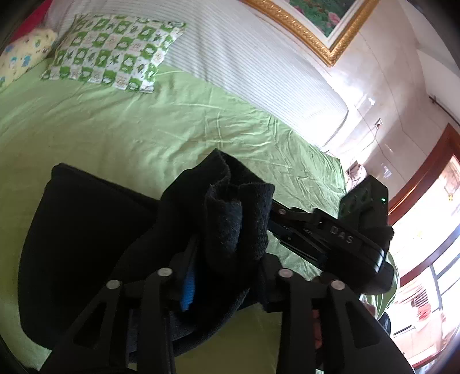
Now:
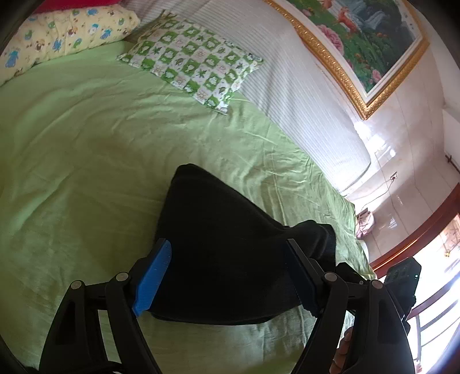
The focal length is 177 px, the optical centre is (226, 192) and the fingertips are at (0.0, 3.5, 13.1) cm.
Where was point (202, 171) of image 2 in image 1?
[70, 170]
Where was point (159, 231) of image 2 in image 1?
[23, 253]
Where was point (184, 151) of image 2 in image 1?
[85, 147]
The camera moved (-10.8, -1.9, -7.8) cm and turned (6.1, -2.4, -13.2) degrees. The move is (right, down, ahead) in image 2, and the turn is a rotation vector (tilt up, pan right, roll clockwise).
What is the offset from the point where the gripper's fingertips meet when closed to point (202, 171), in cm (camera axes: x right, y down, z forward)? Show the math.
In image 1: (70, 170)
Lens distortion: too large to triangulate
Depth ~ 19.1 cm
Right of the camera = (x - centre x) * depth / focal length = (202 - 226) * 19.1 / 177 = -2.6 cm
Down from the camera = (y - centre y) * depth / focal length = (171 - 192) * 19.1 / 177 = -2.3 cm
Offset = (right, down, depth) - fingertips = (-2.6, -2.3, 19.1) - (0.0, 3.5, 13.1) = (-2.6, -5.8, 6.0) cm
Would the fingertips close on that exact spot? no
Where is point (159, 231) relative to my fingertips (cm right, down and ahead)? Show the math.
In image 1: (23, 253)
Lens distortion: too large to triangulate
Depth ~ 14.5 cm
Right of the camera ~ -5.8 cm
Down from the camera ~ 3.4 cm
Offset = (right, down, depth) - fingertips = (-5.8, 3.4, 14.5) - (0.0, 3.5, 13.1) = (-5.8, -0.1, 1.4) cm
Would the fingertips close on that exact spot? no
